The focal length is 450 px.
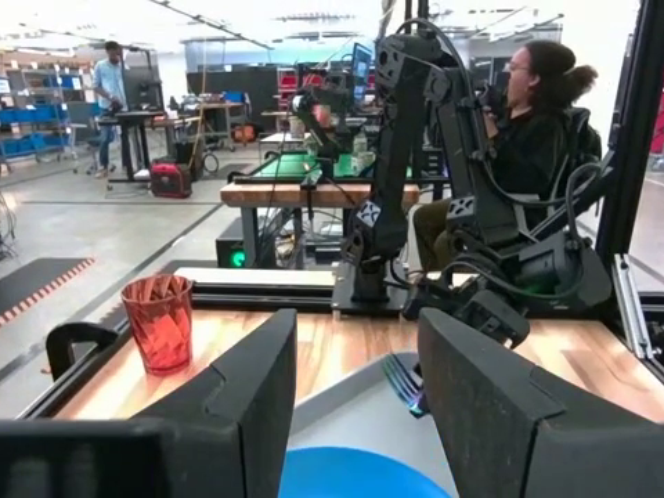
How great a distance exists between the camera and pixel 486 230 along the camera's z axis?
1.671 ft

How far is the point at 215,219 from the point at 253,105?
199.6 cm

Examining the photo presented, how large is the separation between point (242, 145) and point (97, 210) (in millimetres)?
2016

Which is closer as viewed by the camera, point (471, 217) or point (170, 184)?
point (471, 217)

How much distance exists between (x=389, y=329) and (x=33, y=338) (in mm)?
2352

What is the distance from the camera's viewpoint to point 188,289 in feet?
1.971

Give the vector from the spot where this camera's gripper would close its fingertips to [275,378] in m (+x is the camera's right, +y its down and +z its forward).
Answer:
(-0.017, 0.002, -0.035)

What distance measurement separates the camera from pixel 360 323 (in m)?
0.732

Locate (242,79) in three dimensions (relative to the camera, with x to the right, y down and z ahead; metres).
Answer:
(-1.110, -2.103, 5.542)

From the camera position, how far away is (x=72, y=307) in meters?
2.654

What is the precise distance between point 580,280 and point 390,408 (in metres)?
0.249

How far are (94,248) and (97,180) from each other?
275.0cm

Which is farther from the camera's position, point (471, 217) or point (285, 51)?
point (285, 51)

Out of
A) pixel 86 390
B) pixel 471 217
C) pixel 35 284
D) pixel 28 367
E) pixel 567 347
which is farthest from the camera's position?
pixel 35 284

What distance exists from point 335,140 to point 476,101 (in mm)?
1495

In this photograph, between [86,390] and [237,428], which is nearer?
[237,428]

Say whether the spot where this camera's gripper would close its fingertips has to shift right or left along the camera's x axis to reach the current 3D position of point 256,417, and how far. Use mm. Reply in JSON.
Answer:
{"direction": "left", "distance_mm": 18}

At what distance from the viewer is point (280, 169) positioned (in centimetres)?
206.4

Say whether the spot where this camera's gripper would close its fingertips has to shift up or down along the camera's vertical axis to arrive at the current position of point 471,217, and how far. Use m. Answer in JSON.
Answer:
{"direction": "up", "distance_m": 0.055}

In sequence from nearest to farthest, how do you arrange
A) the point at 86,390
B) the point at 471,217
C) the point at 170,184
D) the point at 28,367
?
the point at 471,217 → the point at 86,390 → the point at 28,367 → the point at 170,184

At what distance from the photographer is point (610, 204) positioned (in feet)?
2.207

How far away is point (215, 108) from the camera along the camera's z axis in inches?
222.90

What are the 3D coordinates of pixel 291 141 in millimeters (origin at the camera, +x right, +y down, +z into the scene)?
(-205, -536, 2243)

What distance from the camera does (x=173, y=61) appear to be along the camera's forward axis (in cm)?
551.2

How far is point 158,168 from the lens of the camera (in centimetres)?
519.1

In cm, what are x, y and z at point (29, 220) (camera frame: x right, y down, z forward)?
(-303.7, -28.6, 440.3)

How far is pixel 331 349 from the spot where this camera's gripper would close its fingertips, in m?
0.564
